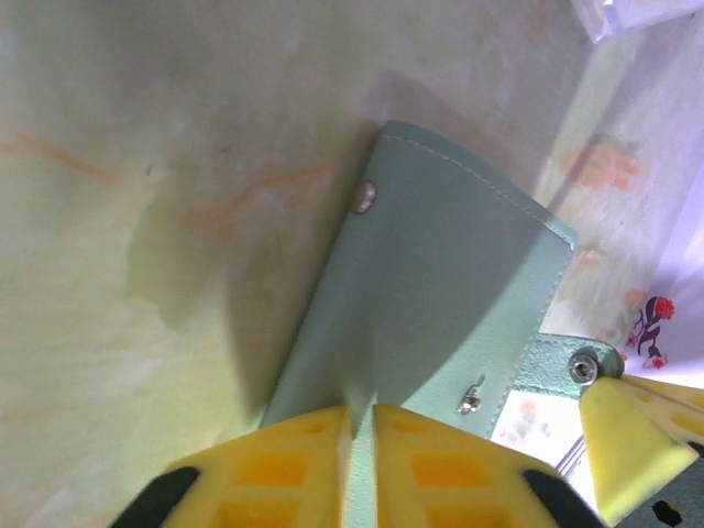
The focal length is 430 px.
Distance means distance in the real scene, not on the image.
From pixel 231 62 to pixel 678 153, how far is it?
0.442 metres

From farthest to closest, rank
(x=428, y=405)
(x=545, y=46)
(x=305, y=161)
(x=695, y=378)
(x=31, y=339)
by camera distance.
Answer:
(x=695, y=378), (x=545, y=46), (x=428, y=405), (x=305, y=161), (x=31, y=339)

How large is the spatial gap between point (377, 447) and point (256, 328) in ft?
0.101

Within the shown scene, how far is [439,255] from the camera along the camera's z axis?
91 millimetres

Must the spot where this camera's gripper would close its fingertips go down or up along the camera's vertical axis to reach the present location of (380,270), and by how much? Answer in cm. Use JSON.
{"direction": "up", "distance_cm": 2.9}

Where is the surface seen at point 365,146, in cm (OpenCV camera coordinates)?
(0.3, -2.4, 8.7)

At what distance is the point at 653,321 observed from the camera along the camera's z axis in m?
0.602

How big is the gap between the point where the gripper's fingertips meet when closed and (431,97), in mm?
70

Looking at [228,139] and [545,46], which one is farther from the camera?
[545,46]

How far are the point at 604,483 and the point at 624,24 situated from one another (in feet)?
0.491

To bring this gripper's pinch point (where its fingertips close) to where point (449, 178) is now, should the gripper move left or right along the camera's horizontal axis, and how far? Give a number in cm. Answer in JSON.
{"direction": "right", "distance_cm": 1.8}

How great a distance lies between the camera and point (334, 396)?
8.7 centimetres

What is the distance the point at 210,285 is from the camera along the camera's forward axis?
0.071 meters

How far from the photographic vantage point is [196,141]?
6.2cm

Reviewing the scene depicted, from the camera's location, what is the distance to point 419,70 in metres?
0.092

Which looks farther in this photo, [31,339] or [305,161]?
[305,161]

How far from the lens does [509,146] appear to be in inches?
5.27

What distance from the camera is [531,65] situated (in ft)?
0.417

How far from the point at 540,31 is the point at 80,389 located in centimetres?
14.2

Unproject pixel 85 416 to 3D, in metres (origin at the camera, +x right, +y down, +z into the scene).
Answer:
(-0.039, 0.022, 0.063)

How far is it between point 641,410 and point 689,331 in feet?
1.936

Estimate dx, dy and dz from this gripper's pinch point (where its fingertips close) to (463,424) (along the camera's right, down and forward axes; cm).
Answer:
(2.8, 1.2, 1.7)

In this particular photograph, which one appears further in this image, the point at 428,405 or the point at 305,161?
the point at 428,405

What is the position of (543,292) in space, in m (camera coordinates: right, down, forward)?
(0.052, 0.008, 0.118)

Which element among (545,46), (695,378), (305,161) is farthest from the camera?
(695,378)

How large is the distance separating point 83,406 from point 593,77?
0.194 m

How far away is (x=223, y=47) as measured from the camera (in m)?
0.060
